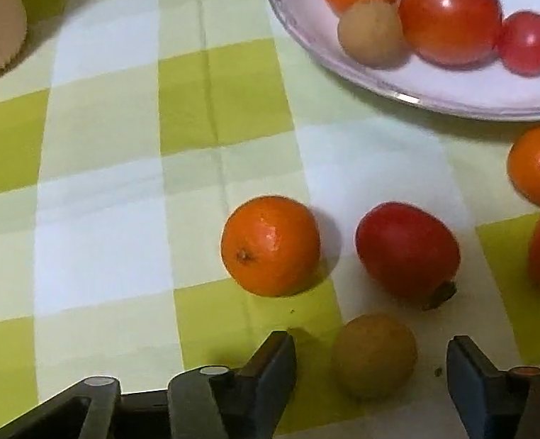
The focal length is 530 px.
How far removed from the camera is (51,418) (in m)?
0.086

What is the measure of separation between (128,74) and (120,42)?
0.081 ft

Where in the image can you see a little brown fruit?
(375, 357)

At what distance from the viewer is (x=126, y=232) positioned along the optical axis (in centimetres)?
19.8

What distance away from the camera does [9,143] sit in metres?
0.225

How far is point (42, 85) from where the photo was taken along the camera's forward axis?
0.241 m

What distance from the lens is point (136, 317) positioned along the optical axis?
0.182 m

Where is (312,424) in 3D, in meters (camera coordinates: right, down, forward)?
(0.012, 0.065, 0.160)

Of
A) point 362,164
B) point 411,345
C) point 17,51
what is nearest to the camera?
point 411,345

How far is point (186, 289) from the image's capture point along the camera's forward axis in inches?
7.30

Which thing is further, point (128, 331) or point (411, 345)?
point (128, 331)

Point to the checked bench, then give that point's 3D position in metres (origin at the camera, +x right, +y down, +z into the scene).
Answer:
(108,144), at (-0.070, -0.032, 0.219)

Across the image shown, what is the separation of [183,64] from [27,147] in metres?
0.081

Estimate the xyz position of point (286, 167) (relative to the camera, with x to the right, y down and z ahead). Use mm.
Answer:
(6, -20, 206)

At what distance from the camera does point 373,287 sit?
0.179 metres

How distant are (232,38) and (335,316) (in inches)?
5.56

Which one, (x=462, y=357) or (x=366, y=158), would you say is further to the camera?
(x=366, y=158)

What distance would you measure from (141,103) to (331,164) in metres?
0.090

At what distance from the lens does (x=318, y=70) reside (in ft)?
0.748
